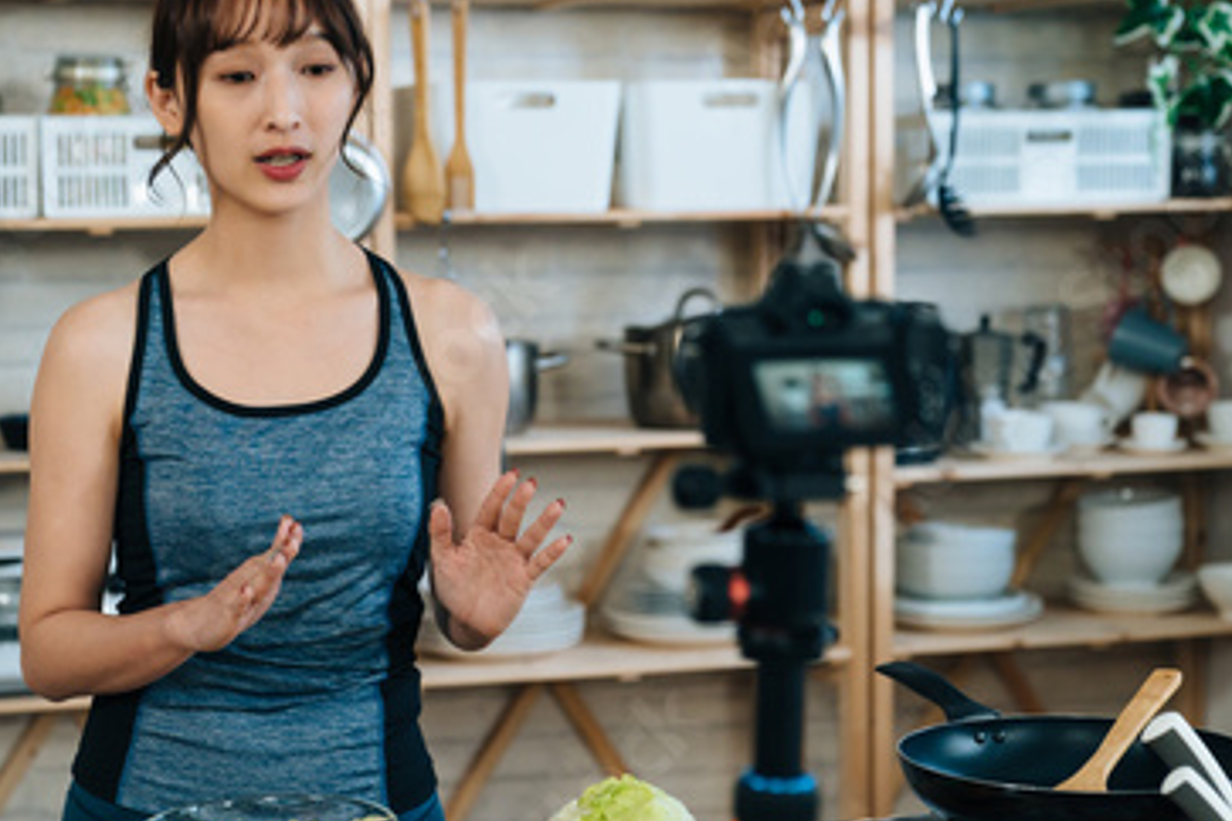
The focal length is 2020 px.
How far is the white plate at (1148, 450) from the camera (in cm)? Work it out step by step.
Opposite edges: (1115, 445), (1187, 448)
Actual size: about 14.4 cm
Size in pixels = sqrt((1187 - 1115)^2 + (448 - 445)^2) = 72 px
Distance = focal length * actual size / size in pixels = 2020 * 14.4 / 72 = 404.0 cm
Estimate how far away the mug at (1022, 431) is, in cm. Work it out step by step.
Opposite edges: (984, 429), (1053, 433)
Actual size: about 13.3 cm
Size in pixels = sqrt((1053 - 984)^2 + (433 - 429)^2) = 69 px
Distance = focal length * actual size / size in pixels = 2020 * 13.3 / 69 = 389.4 cm
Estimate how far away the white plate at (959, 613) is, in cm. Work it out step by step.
Opposite edges: (895, 616), (1043, 608)
Actual size: about 28.5 cm
Size in pixels = sqrt((1043 - 895)^2 + (616 - 608)^2) = 148 px
Distance = focal length * actual size / size in pixels = 2020 * 28.5 / 148 = 389.0 cm
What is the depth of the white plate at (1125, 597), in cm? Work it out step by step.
Opposite edges: (1069, 595), (1198, 592)
Actual size: about 25.6 cm
Size in pixels = sqrt((1198 - 1069)^2 + (595 - 592)^2) = 129 px
Distance = focal length * actual size / size in pixels = 2020 * 25.6 / 129 = 400.9 cm
